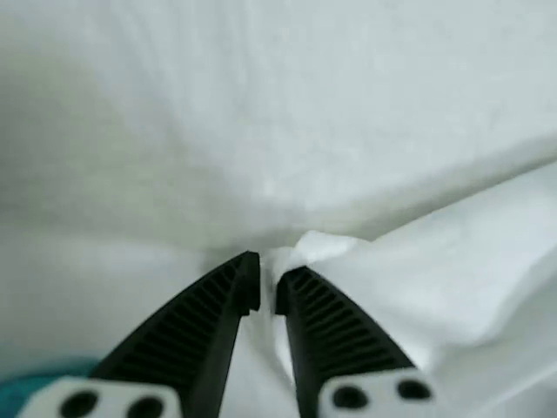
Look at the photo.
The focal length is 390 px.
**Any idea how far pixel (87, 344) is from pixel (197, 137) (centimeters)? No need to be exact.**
10cm

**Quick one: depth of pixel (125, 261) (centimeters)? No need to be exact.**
13cm

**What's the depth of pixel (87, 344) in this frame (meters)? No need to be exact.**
0.15m

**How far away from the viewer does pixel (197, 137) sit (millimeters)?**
106mm

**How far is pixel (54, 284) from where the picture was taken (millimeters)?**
132mm

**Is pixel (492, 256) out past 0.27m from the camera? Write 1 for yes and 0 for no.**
0

